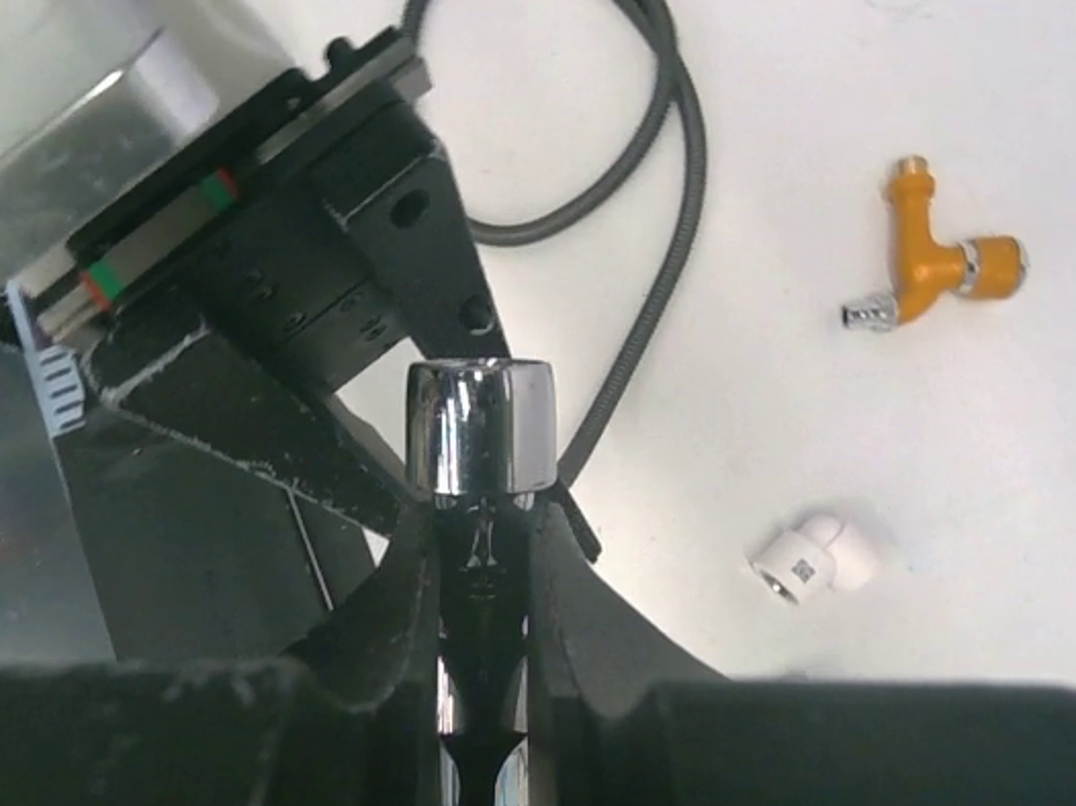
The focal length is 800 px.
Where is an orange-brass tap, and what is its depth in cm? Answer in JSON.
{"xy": [982, 266], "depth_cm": 47.6}
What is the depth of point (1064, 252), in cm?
50.7
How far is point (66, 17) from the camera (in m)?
0.076
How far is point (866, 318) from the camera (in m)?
0.490
